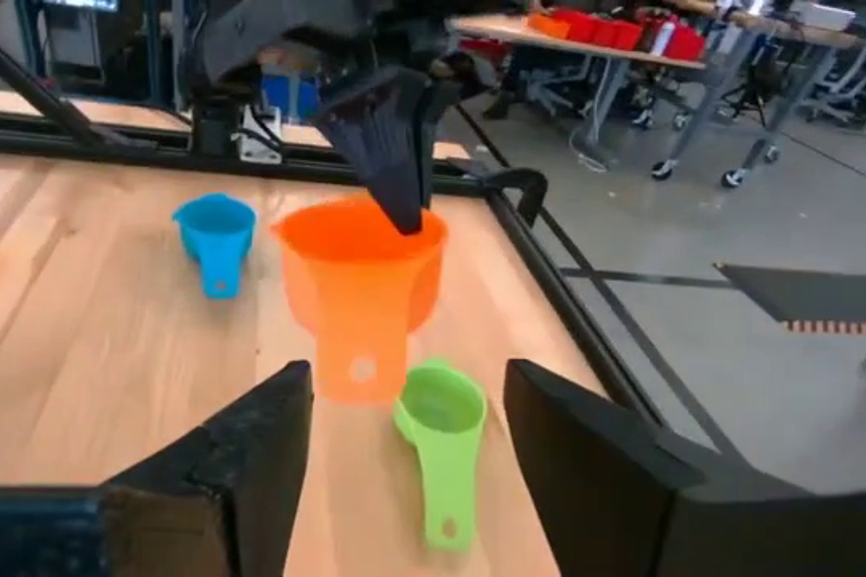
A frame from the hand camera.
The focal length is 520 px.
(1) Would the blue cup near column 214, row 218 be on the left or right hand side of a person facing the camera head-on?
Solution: Right.
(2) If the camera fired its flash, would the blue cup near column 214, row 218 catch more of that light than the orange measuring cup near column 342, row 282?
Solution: No.
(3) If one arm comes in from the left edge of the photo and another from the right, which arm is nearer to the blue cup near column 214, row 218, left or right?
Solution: Left.
